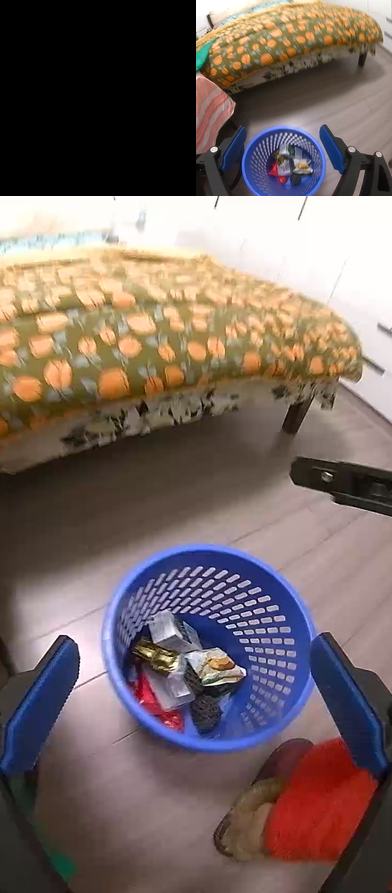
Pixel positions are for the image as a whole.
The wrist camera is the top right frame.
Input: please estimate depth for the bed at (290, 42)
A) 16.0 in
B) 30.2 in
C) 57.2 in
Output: A) 16.0 in
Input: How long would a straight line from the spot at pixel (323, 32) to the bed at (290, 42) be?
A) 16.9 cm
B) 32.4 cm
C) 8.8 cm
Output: A) 16.9 cm
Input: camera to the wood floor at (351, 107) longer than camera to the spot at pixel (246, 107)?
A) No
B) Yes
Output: A) No
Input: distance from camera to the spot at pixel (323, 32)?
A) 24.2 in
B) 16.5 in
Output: B) 16.5 in
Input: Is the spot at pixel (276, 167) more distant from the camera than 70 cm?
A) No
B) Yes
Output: A) No
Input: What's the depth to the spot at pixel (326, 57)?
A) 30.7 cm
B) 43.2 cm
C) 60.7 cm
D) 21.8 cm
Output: C) 60.7 cm
